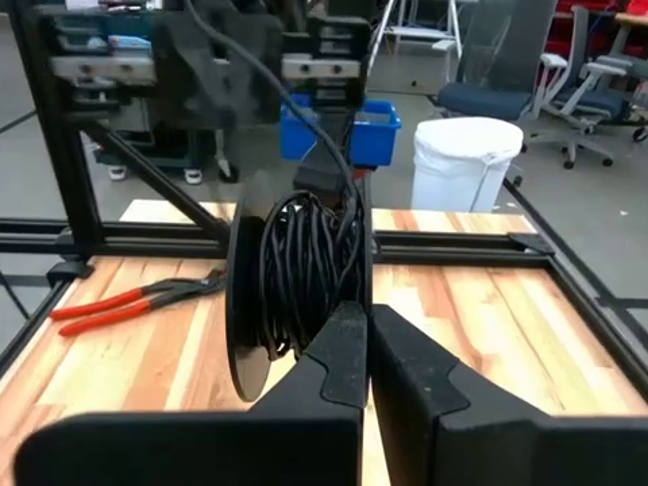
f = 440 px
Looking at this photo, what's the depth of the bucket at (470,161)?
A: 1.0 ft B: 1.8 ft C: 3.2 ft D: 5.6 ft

D

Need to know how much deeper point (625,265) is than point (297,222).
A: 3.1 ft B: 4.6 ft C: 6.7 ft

C

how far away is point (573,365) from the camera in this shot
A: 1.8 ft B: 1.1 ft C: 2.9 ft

A

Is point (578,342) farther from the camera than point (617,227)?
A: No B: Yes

A

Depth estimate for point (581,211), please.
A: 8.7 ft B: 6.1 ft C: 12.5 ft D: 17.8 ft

A

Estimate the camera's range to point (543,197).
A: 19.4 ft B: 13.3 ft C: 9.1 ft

C

